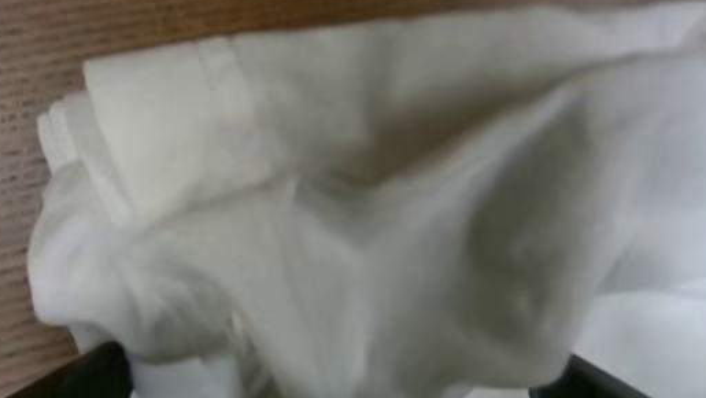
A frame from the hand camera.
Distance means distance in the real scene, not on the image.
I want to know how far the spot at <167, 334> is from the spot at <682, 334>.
~149 millimetres

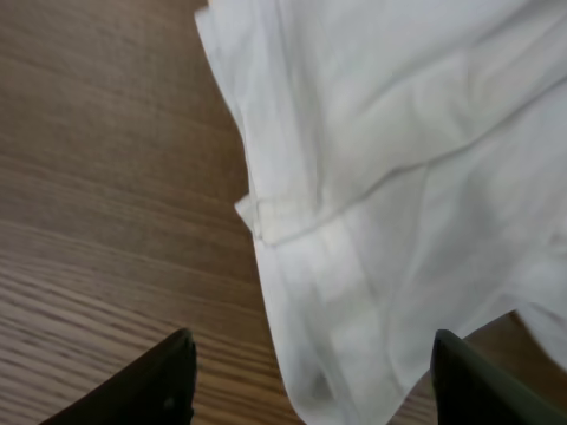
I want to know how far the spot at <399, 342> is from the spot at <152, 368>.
~157 millimetres

